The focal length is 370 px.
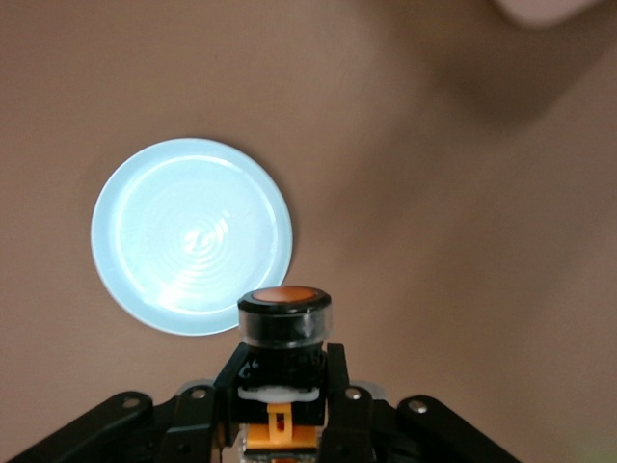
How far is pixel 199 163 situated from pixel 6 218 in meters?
0.19

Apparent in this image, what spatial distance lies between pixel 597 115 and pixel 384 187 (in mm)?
230

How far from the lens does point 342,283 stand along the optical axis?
0.38 meters

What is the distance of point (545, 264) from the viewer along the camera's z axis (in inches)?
15.37

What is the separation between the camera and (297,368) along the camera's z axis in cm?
12.8

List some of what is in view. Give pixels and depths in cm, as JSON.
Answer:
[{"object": "switch", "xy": [284, 317], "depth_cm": 12.3}, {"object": "blue plate", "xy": [192, 235], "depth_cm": 36.0}]

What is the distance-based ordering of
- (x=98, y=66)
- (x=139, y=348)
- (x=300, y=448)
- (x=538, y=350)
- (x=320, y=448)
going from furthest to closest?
(x=538, y=350)
(x=139, y=348)
(x=98, y=66)
(x=300, y=448)
(x=320, y=448)

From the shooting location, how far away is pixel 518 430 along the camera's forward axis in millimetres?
410

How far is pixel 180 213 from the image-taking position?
1.172 ft

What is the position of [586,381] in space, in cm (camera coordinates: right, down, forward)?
(30.3, 16.1, 40.8)

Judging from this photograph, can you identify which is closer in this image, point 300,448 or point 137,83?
point 300,448

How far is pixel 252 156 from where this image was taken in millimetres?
360

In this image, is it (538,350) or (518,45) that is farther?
(538,350)

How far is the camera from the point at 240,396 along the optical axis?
12.8 cm

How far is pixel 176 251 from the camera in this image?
1.184 feet

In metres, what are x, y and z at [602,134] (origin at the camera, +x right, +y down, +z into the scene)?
(0.297, -0.103, 0.378)

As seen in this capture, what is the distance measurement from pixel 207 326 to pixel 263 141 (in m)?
0.19

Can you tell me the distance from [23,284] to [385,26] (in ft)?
1.41
